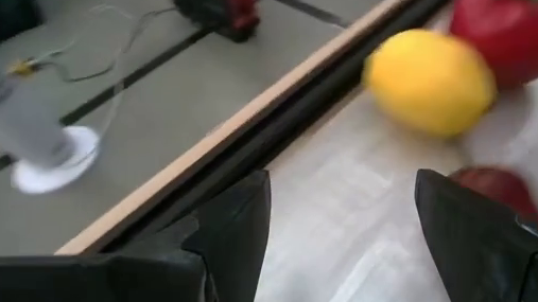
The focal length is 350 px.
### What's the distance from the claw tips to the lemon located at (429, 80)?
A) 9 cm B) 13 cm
A

